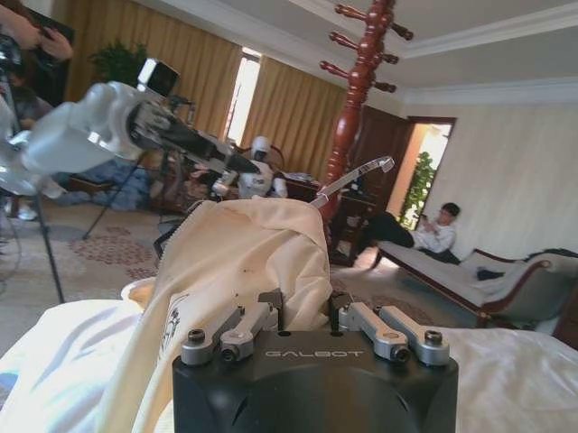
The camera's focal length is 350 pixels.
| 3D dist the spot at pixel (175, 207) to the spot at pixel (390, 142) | 11 feet |
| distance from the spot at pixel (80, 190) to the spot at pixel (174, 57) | 8 feet |
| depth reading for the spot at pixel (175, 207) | 13 feet |
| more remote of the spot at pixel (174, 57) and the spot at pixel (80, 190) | the spot at pixel (174, 57) |
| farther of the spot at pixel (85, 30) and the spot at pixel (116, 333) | the spot at pixel (85, 30) |
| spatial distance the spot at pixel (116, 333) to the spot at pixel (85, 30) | 15 feet |
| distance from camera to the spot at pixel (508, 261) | 12 feet |
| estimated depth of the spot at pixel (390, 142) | 17 feet |
